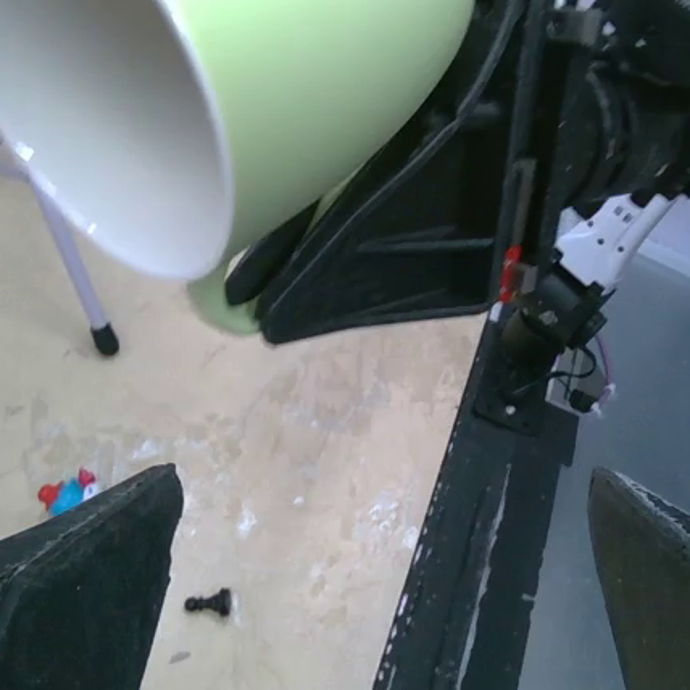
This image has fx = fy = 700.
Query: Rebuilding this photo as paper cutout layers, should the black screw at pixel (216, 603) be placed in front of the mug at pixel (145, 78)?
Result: no
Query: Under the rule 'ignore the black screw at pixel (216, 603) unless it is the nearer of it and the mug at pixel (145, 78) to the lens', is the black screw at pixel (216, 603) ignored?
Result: yes
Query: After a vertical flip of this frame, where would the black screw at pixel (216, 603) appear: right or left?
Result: left
